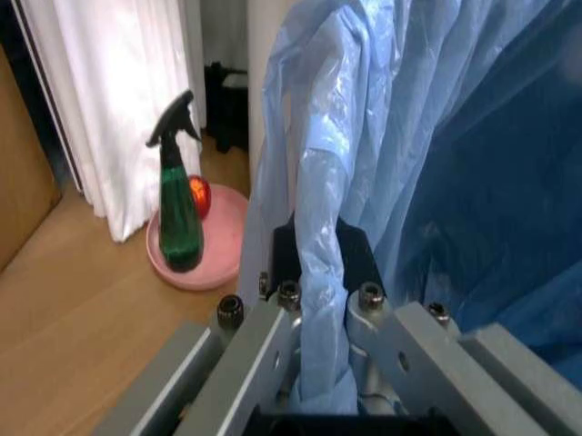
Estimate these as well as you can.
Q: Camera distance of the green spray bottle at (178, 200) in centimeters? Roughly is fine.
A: 49 centimeters
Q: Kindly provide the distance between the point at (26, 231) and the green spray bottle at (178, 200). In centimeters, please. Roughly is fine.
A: 32 centimeters
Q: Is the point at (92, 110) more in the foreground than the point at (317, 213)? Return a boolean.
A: false
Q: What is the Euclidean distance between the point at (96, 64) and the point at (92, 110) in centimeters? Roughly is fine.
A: 5 centimeters
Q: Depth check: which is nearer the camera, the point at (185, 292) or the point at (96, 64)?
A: the point at (96, 64)
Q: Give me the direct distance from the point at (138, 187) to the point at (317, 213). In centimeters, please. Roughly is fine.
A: 55 centimeters
